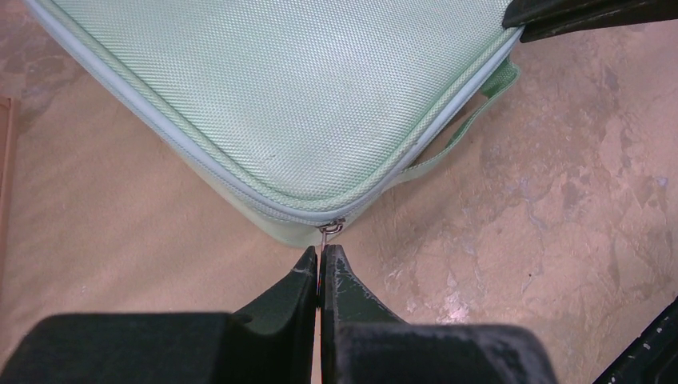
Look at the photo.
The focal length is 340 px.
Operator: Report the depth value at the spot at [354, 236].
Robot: About 235 mm.
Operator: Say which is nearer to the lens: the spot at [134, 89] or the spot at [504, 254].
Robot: The spot at [134, 89].
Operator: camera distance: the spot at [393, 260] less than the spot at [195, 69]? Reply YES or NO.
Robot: NO.
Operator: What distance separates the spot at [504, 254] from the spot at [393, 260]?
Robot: About 78 mm.
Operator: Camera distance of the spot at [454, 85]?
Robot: About 165 mm.
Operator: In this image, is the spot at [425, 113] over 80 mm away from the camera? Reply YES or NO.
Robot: YES.
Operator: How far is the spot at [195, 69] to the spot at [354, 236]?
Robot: About 138 mm.
